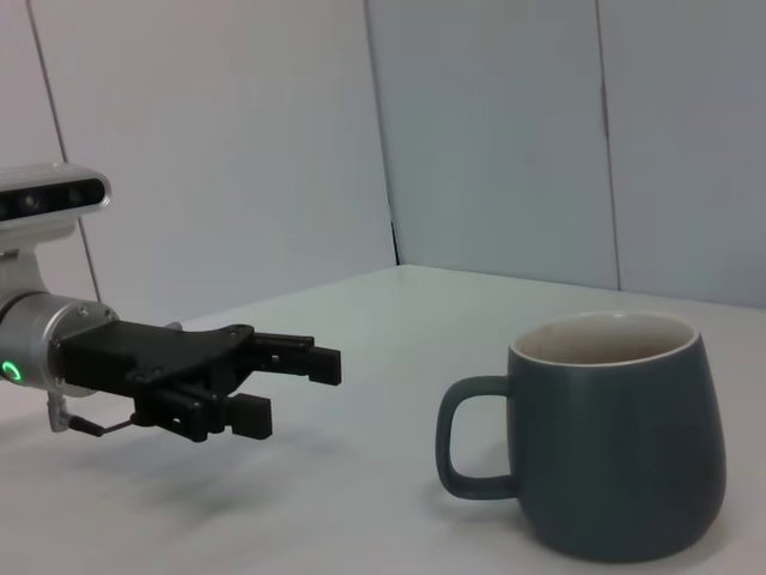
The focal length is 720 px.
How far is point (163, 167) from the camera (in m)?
0.831
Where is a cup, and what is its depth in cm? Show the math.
Pixel: (618, 476)
Opposite edges: (436, 436), (722, 436)
Span in the image = 722 - 436 = 286 px
Physical span ~ 12.1 cm
Distance from the camera = focal length * physical span / span in the image = 720 * 12.1 / 286 = 30.5 cm
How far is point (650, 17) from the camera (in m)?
0.618
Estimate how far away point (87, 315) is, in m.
0.426
